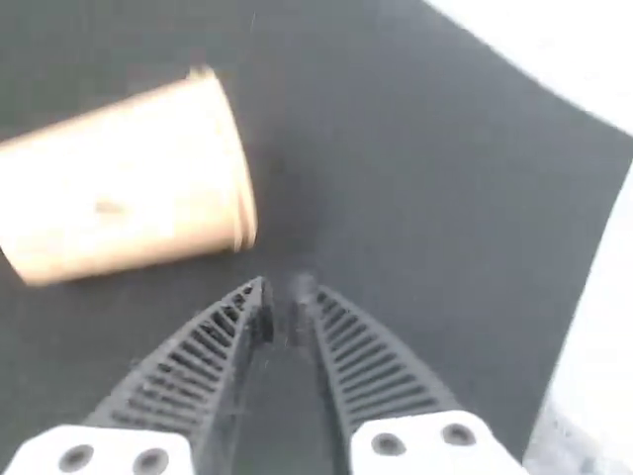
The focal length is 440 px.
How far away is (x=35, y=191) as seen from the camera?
17.4cm

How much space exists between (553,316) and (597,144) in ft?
0.58

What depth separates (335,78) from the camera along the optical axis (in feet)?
1.05

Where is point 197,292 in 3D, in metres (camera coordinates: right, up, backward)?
(-0.064, -0.027, -0.223)

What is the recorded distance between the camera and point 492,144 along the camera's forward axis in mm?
332

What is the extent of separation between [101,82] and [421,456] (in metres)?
0.28

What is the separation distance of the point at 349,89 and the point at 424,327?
0.17 m

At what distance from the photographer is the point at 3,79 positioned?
0.822 feet

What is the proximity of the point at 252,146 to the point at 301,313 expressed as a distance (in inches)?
6.93

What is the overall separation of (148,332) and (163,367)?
0.412ft

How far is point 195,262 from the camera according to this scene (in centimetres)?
23.0

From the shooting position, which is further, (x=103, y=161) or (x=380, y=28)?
(x=380, y=28)

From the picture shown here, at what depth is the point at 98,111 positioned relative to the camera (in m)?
0.26

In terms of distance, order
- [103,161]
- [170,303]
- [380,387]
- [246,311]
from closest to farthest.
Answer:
[380,387]
[246,311]
[103,161]
[170,303]

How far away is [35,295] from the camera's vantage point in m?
0.20

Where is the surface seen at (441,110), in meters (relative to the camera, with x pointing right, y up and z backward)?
(0.087, 0.096, -0.335)

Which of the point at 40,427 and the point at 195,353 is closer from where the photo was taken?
the point at 195,353

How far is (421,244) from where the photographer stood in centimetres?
27.2

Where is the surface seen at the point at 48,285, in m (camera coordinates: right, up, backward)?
(-0.128, -0.022, -0.207)

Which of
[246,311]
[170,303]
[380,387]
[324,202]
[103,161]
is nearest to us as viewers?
[380,387]

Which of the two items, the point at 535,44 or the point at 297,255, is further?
the point at 535,44

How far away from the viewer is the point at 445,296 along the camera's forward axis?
10.18 inches

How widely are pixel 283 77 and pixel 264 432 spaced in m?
0.22
